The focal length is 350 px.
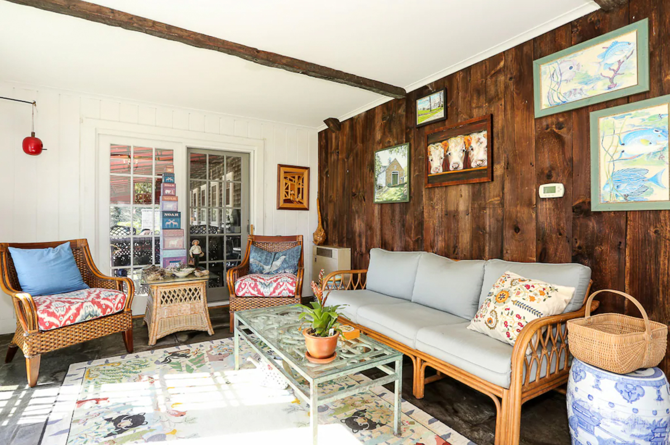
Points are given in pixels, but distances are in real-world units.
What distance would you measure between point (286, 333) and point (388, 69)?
2.46 meters

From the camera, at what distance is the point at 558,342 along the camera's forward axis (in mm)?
2012

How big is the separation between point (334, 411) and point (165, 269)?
7.84 ft

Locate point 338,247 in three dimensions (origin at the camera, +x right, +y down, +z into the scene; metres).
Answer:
(0.04, 0.33, 4.58)

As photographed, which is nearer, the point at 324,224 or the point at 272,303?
the point at 272,303

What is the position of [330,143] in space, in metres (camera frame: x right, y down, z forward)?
(-0.07, -1.12, 5.02)

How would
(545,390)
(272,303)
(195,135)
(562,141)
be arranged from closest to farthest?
(545,390) → (562,141) → (272,303) → (195,135)

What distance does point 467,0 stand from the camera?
7.27 feet

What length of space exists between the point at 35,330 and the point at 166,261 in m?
1.65

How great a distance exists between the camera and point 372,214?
418 centimetres

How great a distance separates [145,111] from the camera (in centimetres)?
411

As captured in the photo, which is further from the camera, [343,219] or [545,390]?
[343,219]

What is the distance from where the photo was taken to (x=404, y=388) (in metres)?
2.37

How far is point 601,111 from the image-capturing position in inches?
86.1

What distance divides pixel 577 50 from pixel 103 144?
446 centimetres

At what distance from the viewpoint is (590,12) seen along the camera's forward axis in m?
2.25

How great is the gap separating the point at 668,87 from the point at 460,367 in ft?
6.26

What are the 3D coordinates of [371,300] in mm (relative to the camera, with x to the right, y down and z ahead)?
(302, 659, 2975)

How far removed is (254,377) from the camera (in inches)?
97.8

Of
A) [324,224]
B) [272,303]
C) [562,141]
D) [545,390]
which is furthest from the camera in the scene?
[324,224]

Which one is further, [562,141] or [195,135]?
[195,135]

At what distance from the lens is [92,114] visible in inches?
151

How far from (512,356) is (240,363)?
6.30 feet
